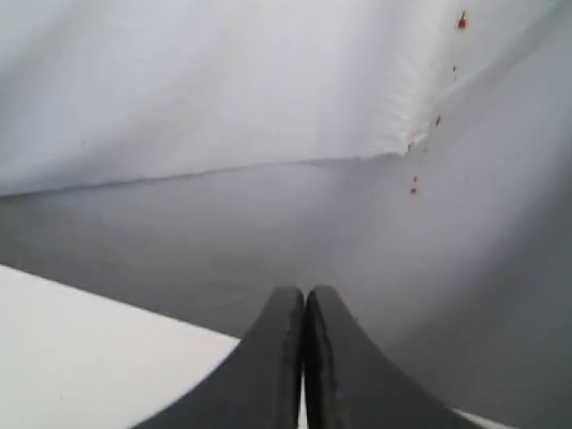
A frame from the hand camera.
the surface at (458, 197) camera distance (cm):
84
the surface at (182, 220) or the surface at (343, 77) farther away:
surface at (182, 220)
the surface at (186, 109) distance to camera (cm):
84
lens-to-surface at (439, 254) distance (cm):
88
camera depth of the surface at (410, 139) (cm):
80
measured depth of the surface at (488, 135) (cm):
79
